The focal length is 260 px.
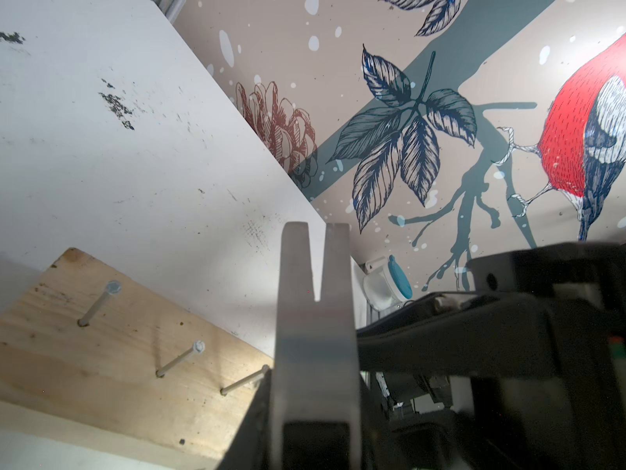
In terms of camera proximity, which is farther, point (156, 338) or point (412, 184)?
point (412, 184)

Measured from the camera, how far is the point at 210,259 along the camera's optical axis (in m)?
0.30

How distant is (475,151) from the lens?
0.54m

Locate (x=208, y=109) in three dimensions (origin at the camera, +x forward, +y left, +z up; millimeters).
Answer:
(463, 185, 209)

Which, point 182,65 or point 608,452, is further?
point 182,65

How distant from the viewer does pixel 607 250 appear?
0.262 feet

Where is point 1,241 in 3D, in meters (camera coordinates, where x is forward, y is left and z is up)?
(0.171, 0.204, -0.004)

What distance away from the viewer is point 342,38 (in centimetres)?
51.0

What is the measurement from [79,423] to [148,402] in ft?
0.10

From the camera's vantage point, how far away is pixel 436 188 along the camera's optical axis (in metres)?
0.59

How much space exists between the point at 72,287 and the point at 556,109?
713mm

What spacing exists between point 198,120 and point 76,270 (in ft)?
1.07

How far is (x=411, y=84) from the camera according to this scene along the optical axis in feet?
1.68

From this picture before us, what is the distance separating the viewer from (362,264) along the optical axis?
0.73 meters

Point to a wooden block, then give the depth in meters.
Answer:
[60,365], 0.135 meters

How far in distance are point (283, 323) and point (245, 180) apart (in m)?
0.40

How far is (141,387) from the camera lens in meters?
0.16
